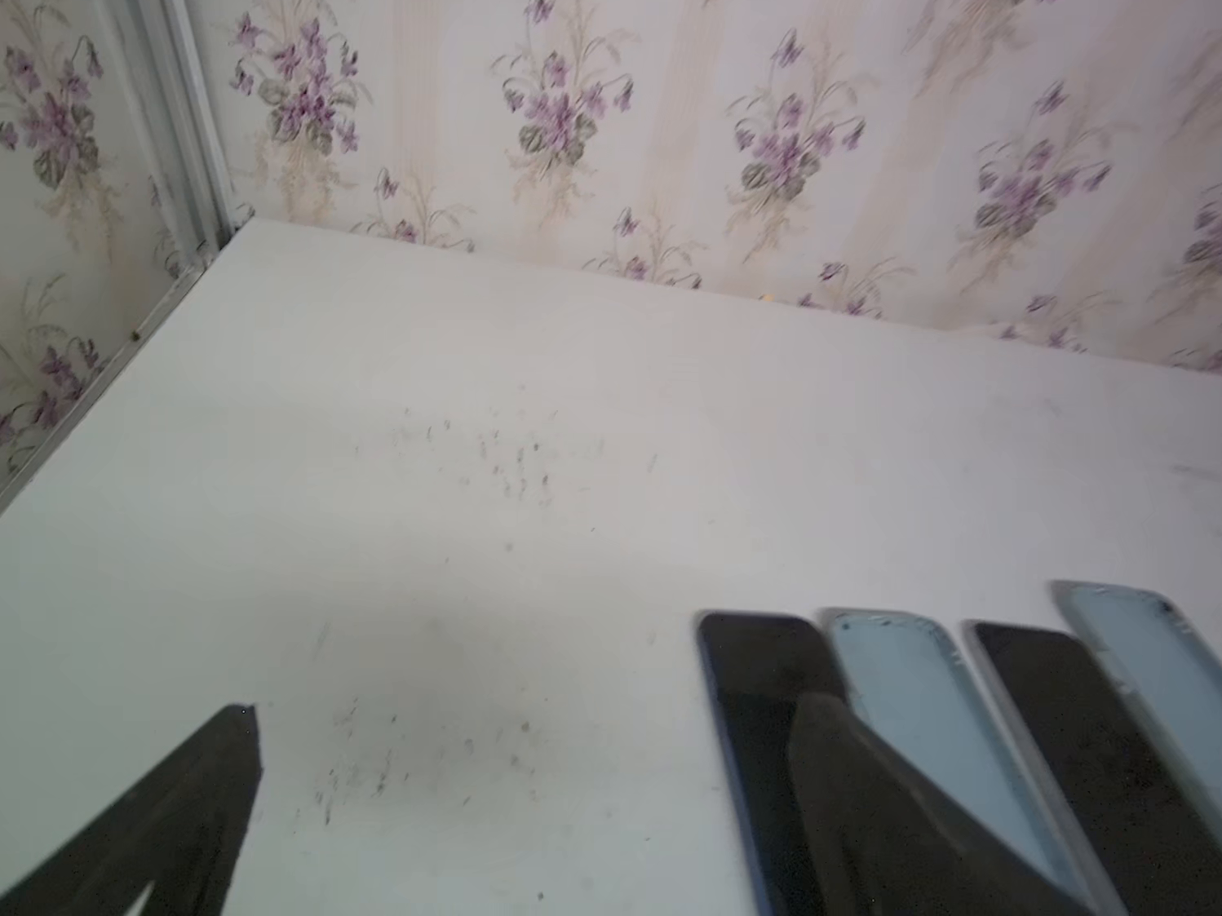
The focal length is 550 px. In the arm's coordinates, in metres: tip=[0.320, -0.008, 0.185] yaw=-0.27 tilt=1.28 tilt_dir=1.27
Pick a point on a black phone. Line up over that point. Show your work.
Black phone: at (1170, 869)
Spot straight below the gripper: (481, 910)
Offset right in the image ≈ 0.316 m
Offset up in the image ≈ 0.015 m
Image right, in the arm's axes = (cos(yaw), sin(yaw)) = (cos(-0.27), sin(-0.27)) = (0.964, -0.267)
Image up, in the arm's axes = (-sin(yaw), cos(yaw)) = (0.267, 0.964)
Move = offset right × image right + offset up × image up = 0.316 × (0.964, -0.267) + 0.015 × (0.267, 0.964) = (0.309, -0.070) m
New position = tip + move = (0.320, -0.008) + (0.309, -0.070) = (0.629, -0.078) m
Distance to move = √(0.309² + (-0.070)²) = 0.317 m
Already lined up (within 0.02 m)? 0.317 ≥ 0.02, so no
